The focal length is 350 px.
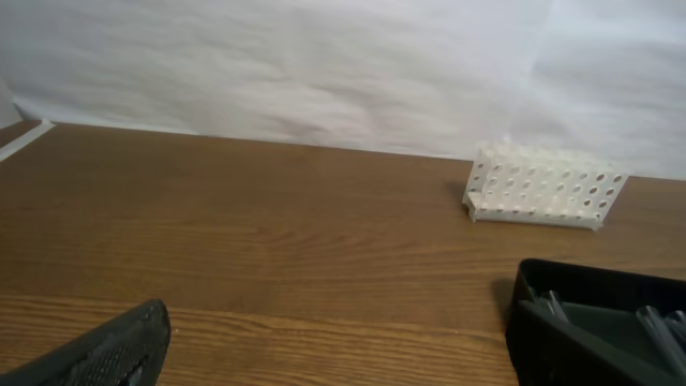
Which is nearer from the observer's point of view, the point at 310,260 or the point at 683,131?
the point at 310,260

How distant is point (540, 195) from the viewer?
45.6 centimetres

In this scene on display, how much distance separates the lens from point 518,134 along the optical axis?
613 mm

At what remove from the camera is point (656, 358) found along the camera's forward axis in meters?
0.299

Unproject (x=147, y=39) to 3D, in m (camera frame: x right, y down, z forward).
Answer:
(-0.301, -0.247, 0.551)

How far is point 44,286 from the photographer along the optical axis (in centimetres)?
31.2

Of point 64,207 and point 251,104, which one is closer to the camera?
point 64,207

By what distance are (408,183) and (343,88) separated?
195 mm

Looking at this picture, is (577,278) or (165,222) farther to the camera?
(165,222)

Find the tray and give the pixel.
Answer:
(600,321)

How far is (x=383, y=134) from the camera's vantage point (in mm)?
623

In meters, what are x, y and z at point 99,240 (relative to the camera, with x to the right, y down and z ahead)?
(-0.255, 0.050, 0.371)

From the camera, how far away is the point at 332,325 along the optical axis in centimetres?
30.3

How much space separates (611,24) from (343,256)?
0.539m

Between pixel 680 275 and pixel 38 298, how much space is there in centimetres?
67.2

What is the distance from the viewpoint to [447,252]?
0.405 metres

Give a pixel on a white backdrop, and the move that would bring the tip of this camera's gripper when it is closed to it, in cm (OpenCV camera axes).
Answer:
[321, 64], offset (-2.4, -24.5, 46.7)

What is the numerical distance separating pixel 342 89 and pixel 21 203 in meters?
0.465

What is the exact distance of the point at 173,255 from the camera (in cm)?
36.1

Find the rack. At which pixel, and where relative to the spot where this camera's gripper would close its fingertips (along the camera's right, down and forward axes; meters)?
[545, 188], offset (0.273, -0.043, 0.354)
